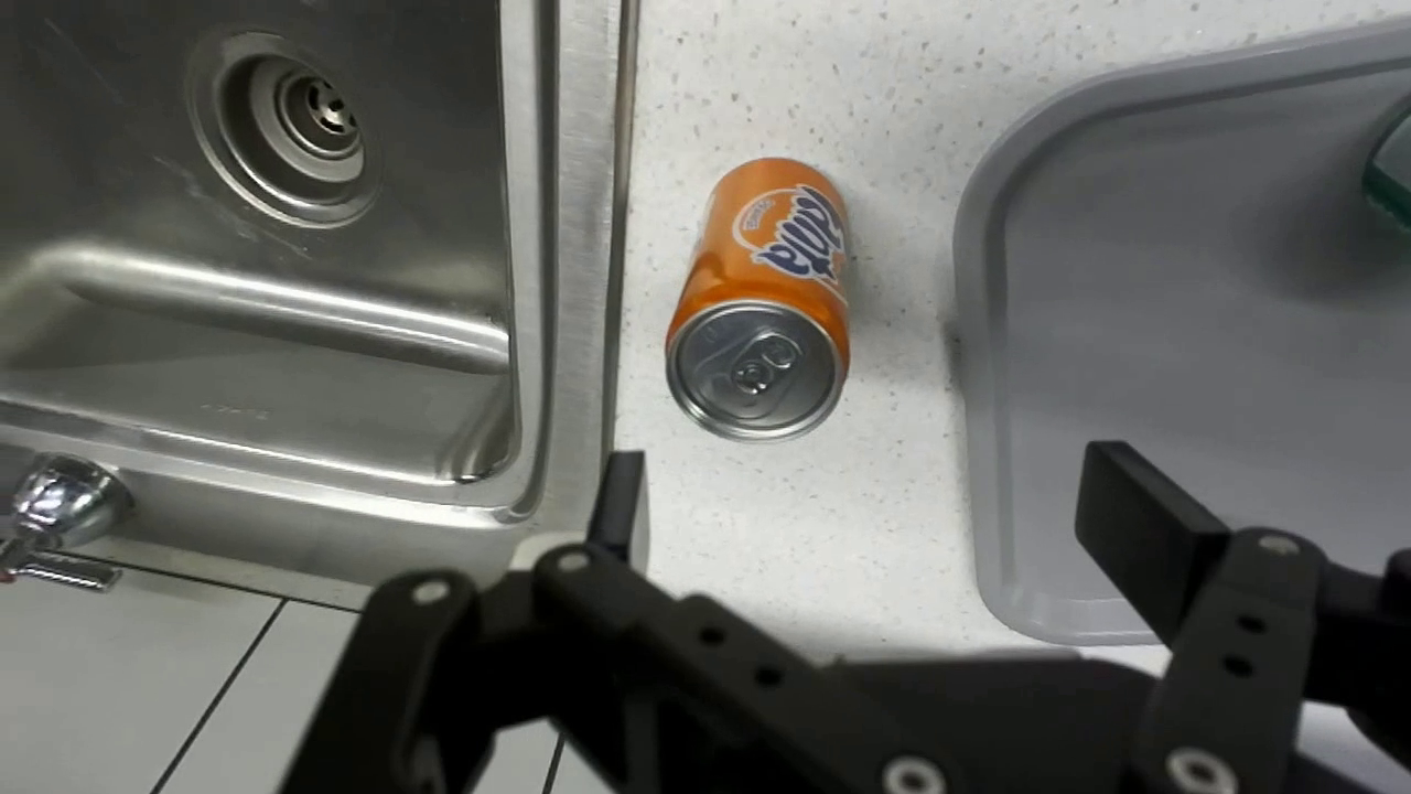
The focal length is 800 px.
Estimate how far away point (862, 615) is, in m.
0.467
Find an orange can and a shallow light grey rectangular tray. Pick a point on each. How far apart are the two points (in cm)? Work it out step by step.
Orange can: at (756, 334), depth ≈ 23.4 cm
Shallow light grey rectangular tray: at (1183, 266), depth ≈ 31.0 cm
Offset in the image plane ≈ 17.1 cm
Depth offset = 31.0 - 23.4 = 7.6 cm
Distance = sqrt(offset in the image plane^2 + depth offset^2) = sqrt(17.1^2 + 7.6^2) = 18.7 cm
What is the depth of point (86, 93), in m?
0.479
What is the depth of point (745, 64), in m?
0.288
